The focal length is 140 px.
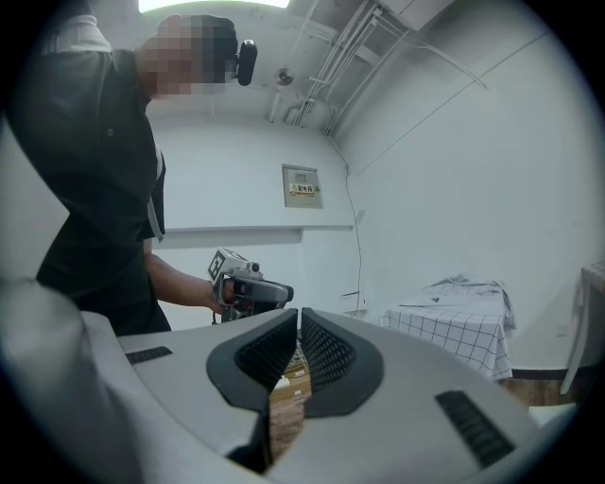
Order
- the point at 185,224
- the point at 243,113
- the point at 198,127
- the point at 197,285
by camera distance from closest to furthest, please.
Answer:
the point at 197,285 → the point at 185,224 → the point at 198,127 → the point at 243,113

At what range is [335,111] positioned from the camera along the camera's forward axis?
1.61 m

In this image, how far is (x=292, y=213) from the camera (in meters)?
1.51

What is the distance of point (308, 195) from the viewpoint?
5.420ft

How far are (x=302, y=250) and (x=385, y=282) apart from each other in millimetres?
971

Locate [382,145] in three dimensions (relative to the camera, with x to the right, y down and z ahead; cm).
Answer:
(91.6, -110.2, 131.7)

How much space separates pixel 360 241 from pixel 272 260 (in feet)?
3.68

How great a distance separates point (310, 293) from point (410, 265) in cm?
103.7

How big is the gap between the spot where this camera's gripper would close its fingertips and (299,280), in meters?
1.47

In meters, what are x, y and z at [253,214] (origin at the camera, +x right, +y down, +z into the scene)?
(-0.482, -0.279, 1.380)

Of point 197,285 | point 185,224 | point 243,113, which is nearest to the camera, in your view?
point 197,285

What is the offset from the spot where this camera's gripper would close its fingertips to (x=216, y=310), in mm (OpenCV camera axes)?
(-182, 98, 162)

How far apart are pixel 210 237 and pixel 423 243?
2040 millimetres

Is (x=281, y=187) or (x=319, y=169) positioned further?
(x=319, y=169)

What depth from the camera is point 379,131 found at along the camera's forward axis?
4.294ft

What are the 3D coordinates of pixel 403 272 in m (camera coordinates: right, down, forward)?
(0.990, 0.302, 1.211)

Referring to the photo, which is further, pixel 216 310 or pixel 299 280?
pixel 299 280

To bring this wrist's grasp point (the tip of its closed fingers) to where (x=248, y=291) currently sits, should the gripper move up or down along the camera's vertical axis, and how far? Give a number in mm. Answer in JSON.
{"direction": "down", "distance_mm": 30}

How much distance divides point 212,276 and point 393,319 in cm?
93.8

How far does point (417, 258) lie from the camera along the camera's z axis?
3.549 feet

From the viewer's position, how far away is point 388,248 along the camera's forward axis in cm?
138.5

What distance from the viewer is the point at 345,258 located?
1645mm

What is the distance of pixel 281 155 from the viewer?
1614 mm

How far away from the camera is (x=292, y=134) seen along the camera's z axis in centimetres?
175.0

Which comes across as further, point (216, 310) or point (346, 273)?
point (346, 273)

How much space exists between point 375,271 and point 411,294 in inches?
18.92

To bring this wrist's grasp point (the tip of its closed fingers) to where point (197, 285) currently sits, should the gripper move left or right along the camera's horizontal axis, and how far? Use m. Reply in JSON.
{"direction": "left", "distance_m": 0.224}
